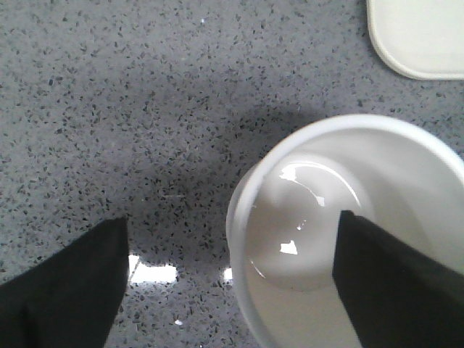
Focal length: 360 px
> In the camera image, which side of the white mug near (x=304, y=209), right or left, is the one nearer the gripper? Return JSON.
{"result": "left"}
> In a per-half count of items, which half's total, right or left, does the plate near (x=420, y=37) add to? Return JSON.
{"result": "right"}
